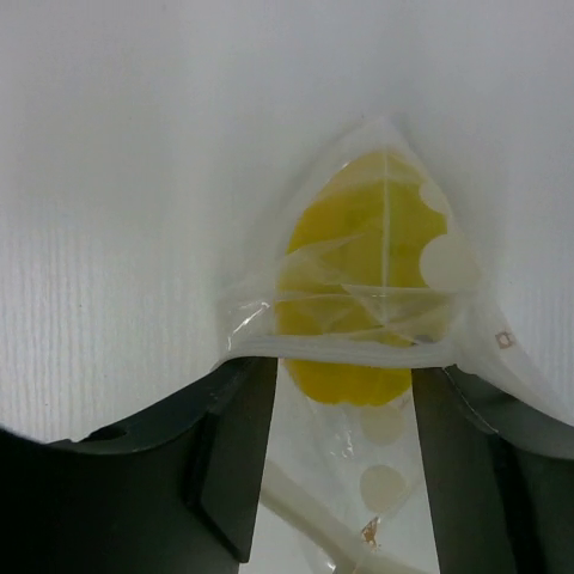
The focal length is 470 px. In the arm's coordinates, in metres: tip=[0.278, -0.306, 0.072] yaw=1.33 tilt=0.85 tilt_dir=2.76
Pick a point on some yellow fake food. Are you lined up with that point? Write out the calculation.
Yellow fake food: at (376, 248)
Going straight down, the gripper lands at: (341, 347)
Offset right in the image ~ 0.013 m
Offset up in the image ~ 0.032 m
Image right, in the arm's axes = (cos(yaw), sin(yaw)) = (cos(1.33), sin(1.33)) = (0.238, 0.971)
Image up, in the arm's axes = (-sin(yaw), cos(yaw)) = (-0.971, 0.238)
Move = offset right * image right + offset up * image up = 0.013 * (0.238, 0.971) + 0.032 * (-0.971, 0.238) = (-0.028, 0.020) m
Target = tip + move = (0.278, -0.306) + (-0.028, 0.020) = (0.250, -0.286) m
Length of the move = sqrt((-0.028)**2 + 0.020**2) = 0.034 m
Lined up (within 0.02 m)? 0.034 >= 0.02, so no
